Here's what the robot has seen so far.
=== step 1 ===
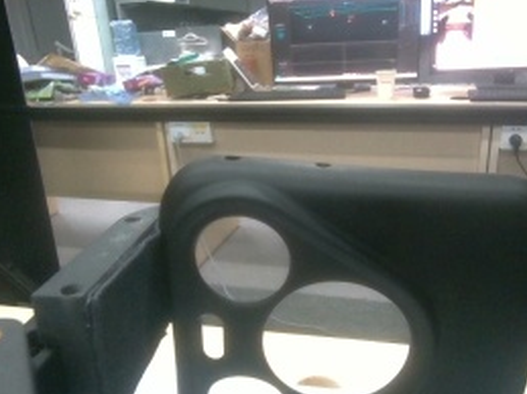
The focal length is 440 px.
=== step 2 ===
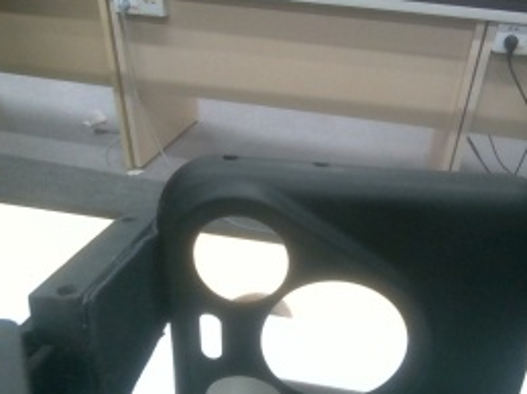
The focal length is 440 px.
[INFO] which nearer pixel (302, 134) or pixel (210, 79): pixel (210, 79)
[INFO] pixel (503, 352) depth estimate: 0.3 ft
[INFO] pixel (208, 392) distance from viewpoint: 0.3 ft
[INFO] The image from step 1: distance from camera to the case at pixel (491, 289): 0.3 ft
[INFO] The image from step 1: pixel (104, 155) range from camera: 6.1 ft
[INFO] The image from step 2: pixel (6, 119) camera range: 7.2 ft
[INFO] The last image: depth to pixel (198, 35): 4.8 ft
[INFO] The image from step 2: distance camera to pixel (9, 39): 5.4 ft
